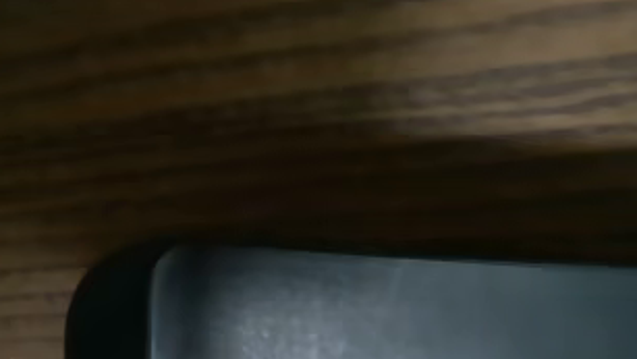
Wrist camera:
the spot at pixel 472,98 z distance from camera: 175 mm
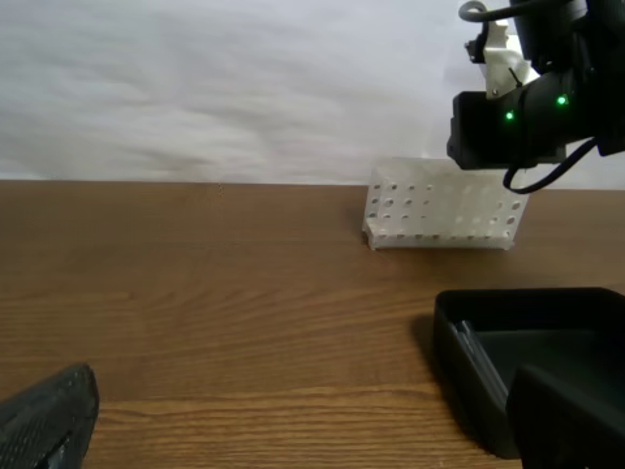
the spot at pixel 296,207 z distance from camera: 571 mm
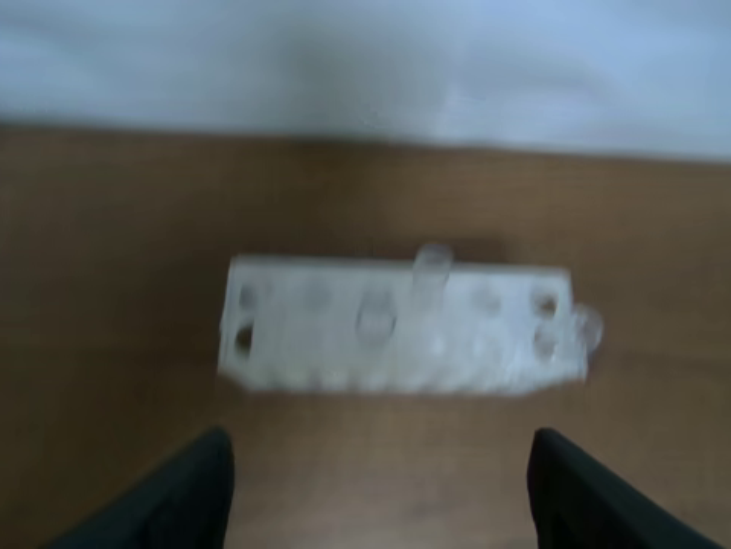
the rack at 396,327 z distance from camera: 246 mm
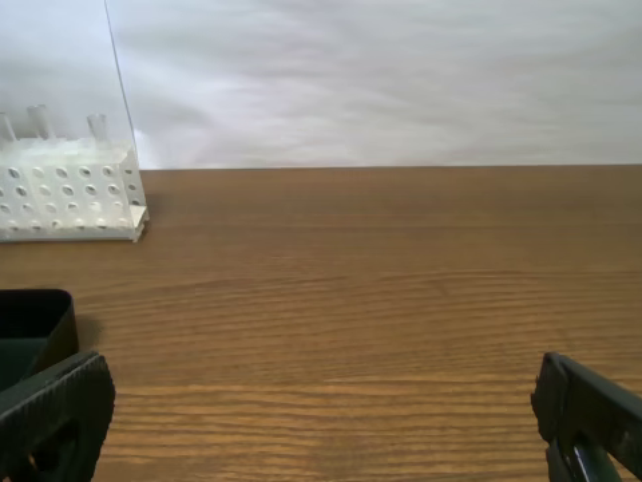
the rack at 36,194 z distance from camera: 425 mm
